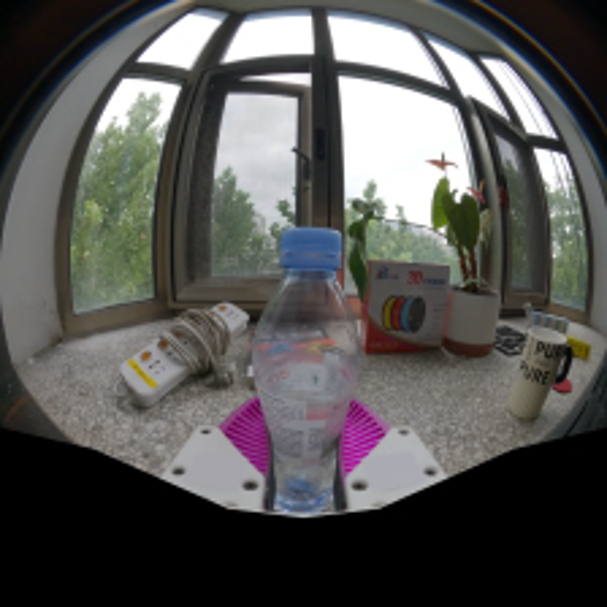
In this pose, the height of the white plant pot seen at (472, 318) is 147 mm.
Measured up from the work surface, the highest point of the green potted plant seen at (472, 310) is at 401 mm.
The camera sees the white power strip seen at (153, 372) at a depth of 300 mm.
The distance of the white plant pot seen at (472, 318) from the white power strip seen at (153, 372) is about 639 mm.
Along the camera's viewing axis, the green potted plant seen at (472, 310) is 438 mm out.
